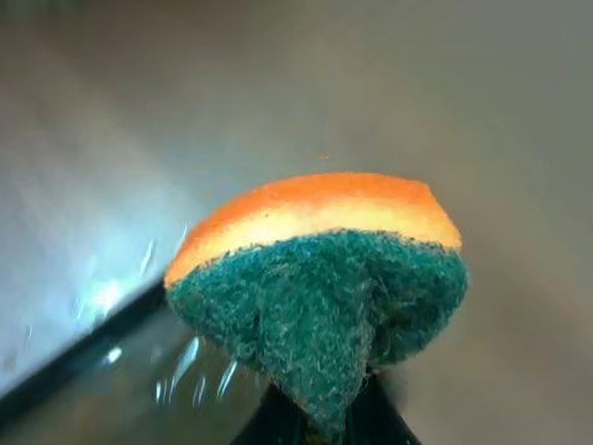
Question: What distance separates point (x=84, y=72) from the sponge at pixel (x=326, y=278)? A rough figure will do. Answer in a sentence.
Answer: The Euclidean distance from point (x=84, y=72) to the sponge at pixel (x=326, y=278) measures 41 centimeters.

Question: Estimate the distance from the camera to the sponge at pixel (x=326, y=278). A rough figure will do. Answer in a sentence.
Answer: The distance from the camera to the sponge at pixel (x=326, y=278) is 7 centimeters.

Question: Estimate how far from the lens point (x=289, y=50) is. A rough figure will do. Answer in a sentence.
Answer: The estimated depth of point (x=289, y=50) from the camera is 47 centimeters.

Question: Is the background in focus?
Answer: No, the background is blurry.

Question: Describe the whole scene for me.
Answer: A bent sponge with an orange foam layer and a green scouring layer is pinched at the bottom of the view, with dark gripper tips just visible below it. Behind it is a blurry grey-brown surface, with a dark diagonal edge and some shiny wet-looking streaks at the lower left.

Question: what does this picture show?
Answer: An orange and green scrubbing sponge is folded in a dark gripper in front of a blurry, shiny surface.

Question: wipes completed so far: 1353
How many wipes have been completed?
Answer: 1353 wipes have been completed so far.

